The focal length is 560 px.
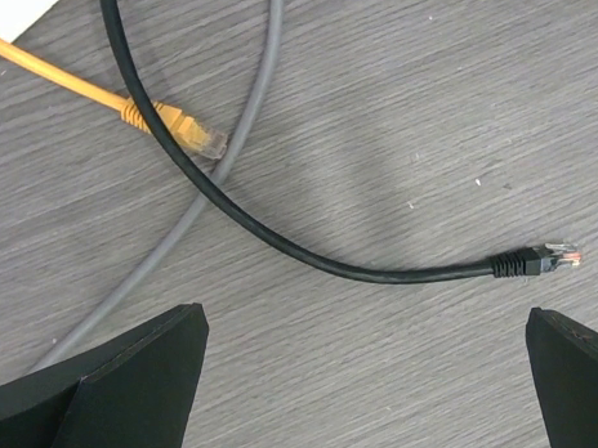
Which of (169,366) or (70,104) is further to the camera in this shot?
(70,104)

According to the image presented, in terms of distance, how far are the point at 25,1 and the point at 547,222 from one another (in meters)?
0.251

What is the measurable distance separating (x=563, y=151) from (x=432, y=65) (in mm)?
78

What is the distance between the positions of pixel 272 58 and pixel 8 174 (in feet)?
0.405

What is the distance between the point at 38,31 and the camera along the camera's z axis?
0.250 m

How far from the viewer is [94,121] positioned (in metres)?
0.255

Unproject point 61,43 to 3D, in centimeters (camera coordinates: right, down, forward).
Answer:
(-9.8, -7.5, 25.1)

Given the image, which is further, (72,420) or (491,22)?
(491,22)

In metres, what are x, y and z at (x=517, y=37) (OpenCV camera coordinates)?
(0.102, -0.087, 0.253)

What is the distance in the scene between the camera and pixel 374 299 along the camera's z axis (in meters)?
0.266

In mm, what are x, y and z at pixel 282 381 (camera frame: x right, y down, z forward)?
(-7, 77, 270)

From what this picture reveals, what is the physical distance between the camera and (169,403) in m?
0.127

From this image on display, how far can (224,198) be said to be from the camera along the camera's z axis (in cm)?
24.5

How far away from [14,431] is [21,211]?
0.203 m

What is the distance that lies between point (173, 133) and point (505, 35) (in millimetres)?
157

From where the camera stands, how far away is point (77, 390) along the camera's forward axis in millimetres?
92

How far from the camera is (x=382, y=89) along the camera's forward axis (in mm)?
255

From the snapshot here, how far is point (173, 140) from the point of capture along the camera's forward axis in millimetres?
240

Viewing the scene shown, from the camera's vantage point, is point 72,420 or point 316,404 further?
point 316,404

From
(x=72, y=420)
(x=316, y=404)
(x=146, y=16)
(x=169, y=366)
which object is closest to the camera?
(x=72, y=420)

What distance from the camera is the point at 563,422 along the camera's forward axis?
113 millimetres

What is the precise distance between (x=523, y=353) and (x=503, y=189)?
85 mm

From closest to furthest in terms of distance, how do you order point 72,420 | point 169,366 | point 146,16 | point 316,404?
point 72,420 → point 169,366 → point 146,16 → point 316,404
